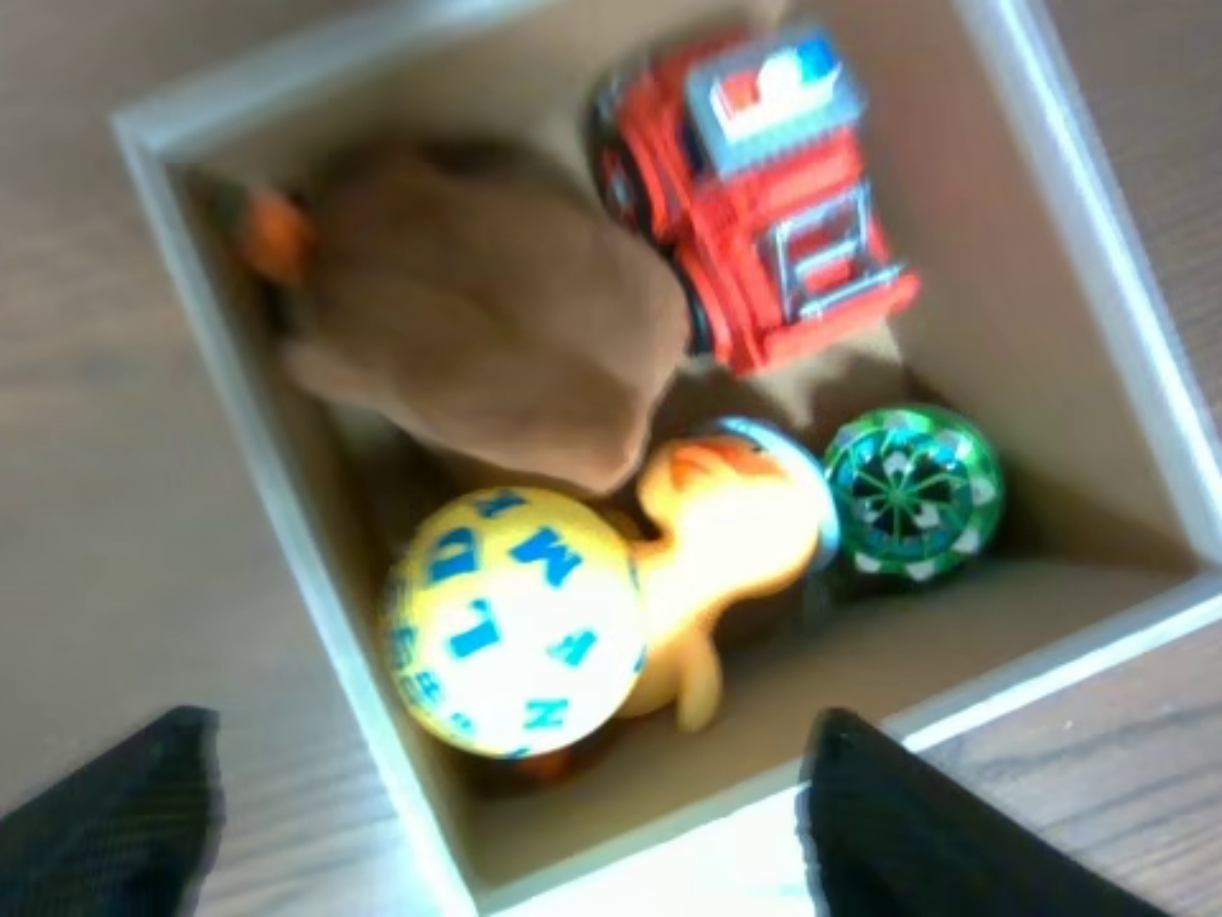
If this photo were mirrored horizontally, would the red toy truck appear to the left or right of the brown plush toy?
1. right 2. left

2

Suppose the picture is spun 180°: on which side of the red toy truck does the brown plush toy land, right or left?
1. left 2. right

2

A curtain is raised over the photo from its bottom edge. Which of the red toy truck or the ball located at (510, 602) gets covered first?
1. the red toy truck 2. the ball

2

